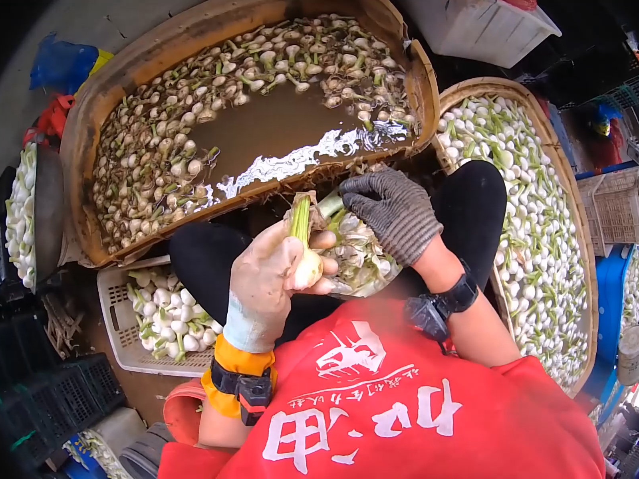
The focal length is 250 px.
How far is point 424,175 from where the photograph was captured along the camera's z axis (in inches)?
32.42

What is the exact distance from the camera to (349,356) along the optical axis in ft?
0.883

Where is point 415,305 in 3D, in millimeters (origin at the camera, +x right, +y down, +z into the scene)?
(104, 72, 248)

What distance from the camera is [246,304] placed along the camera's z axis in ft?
0.718

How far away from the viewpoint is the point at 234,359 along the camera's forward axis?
225 millimetres

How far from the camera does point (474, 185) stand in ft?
1.224

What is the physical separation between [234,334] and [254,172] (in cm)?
48.5

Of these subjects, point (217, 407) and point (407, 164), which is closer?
point (217, 407)

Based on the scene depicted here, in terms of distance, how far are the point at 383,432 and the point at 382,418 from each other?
0.050ft

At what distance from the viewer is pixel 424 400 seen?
0.166 meters

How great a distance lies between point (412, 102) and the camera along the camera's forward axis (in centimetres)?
58.0

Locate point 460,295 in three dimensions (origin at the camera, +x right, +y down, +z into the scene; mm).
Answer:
(154, 60, 232)

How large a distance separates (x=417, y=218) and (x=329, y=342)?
0.183 meters

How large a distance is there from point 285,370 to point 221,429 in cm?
12.0

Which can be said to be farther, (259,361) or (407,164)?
(407,164)

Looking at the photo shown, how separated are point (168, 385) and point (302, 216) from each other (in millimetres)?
1077

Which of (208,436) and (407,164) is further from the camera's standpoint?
(407,164)

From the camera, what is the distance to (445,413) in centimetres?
14.6

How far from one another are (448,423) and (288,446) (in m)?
0.129

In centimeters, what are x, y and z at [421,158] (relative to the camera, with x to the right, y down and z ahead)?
(37.4, -30.8, 83.1)

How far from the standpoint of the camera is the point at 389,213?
257 millimetres
